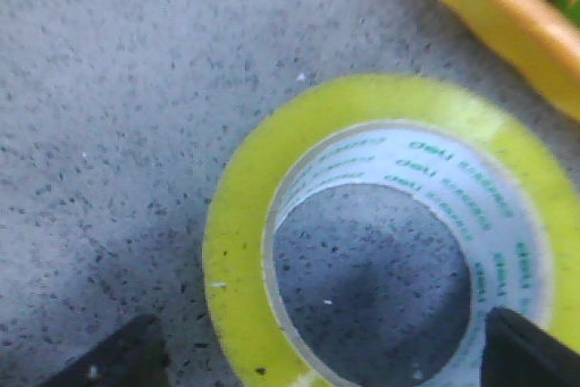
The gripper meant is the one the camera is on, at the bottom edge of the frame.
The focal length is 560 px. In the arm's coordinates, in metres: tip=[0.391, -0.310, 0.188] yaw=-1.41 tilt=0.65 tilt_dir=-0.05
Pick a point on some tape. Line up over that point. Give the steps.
Tape: at (419, 136)
Spot straight below the gripper: (308, 377)
Error right in the picture ~ 0.032 m
Error up in the picture ~ 0.068 m
Picture right, in the arm's axes = (cos(yaw), sin(yaw)) = (cos(-1.41), sin(-1.41)) = (0.160, -0.987)
Picture up, in the arm's axes = (-sin(yaw), cos(yaw)) = (0.987, 0.160)
Move = error right * picture right + error up * picture up = 0.032 * (0.160, -0.987) + 0.068 * (0.987, 0.160) = (0.072, -0.021) m
Target = tip + move = (0.391, -0.310) + (0.072, -0.021) = (0.463, -0.331) m
Distance to move = sqrt(0.072**2 + (-0.021)**2) = 0.075 m
Lined up to begin with (within 0.02 m)? 0.075 >= 0.02, so no
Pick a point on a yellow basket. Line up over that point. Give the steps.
Yellow basket: at (576, 74)
Spot straight below the gripper: (308, 377)
Error right in the picture ~ 0.078 m
Error up in the picture ~ 0.089 m
Picture right, in the arm's axes = (cos(yaw), sin(yaw)) = (cos(-1.41), sin(-1.41)) = (0.160, -0.987)
Picture up, in the arm's axes = (-sin(yaw), cos(yaw)) = (0.987, 0.160)
Move = error right * picture right + error up * picture up = 0.078 * (0.160, -0.987) + 0.089 * (0.987, 0.160) = (0.100, -0.063) m
Target = tip + move = (0.391, -0.310) + (0.100, -0.063) = (0.491, -0.373) m
Distance to move = sqrt(0.100**2 + (-0.063)**2) = 0.118 m
Lined up to begin with (within 0.02 m)? 0.118 >= 0.02, so no
